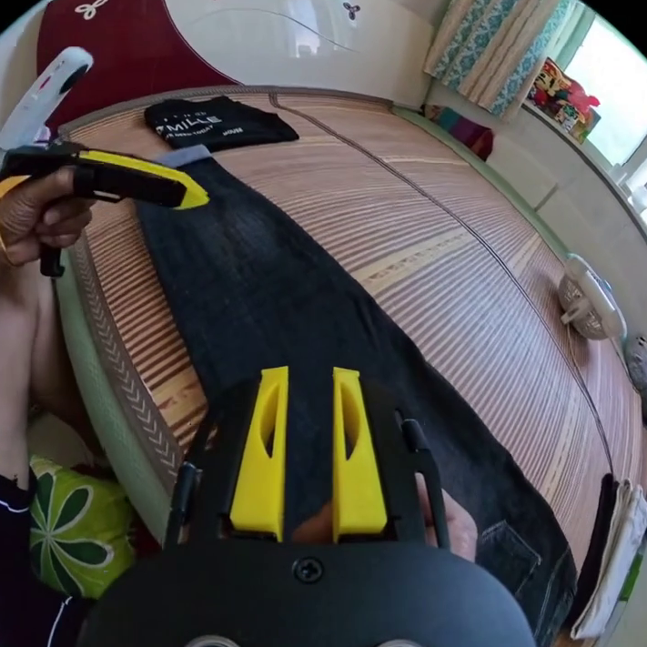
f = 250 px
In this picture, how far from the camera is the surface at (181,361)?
32.5 cm

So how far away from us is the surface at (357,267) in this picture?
48.1 cm

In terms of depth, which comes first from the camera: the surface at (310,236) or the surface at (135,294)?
The surface at (135,294)

